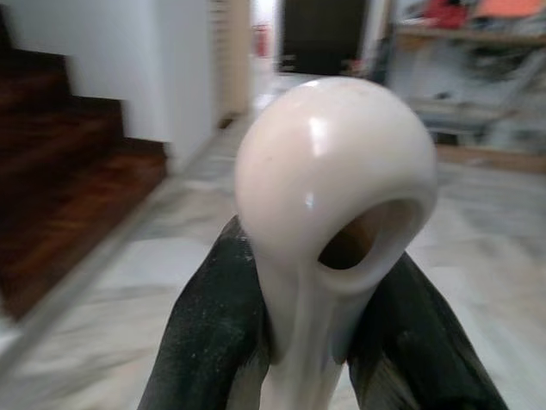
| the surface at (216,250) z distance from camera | 8.2 centimetres |
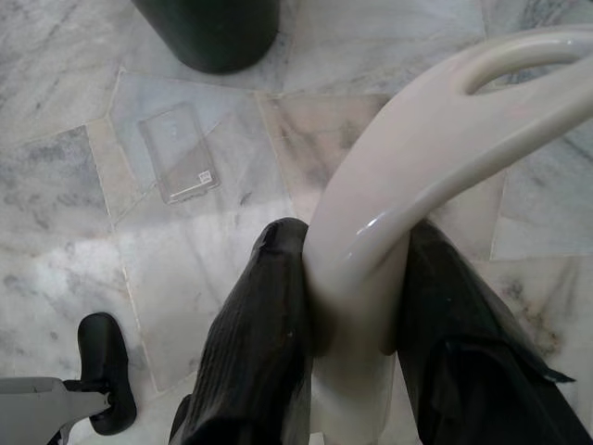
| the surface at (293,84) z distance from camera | 73.0 centimetres |
